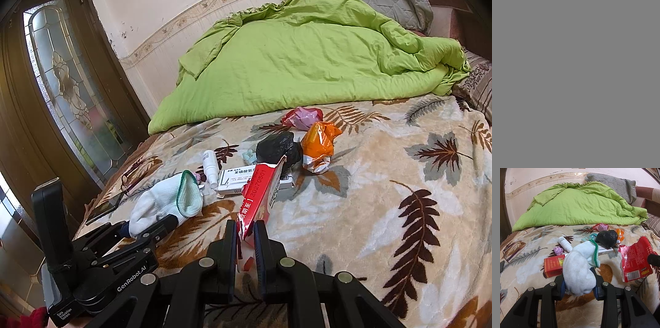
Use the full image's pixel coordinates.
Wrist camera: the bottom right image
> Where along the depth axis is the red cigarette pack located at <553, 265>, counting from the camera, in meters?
roughly 0.178 m
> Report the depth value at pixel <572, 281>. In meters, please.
roughly 0.077 m
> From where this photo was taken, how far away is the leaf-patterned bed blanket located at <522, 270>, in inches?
roughly 7.1 in
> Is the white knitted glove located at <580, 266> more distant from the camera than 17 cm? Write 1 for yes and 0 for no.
0
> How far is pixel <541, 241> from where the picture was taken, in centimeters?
roughly 30.7 cm
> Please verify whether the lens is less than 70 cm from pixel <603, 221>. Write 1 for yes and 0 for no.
1
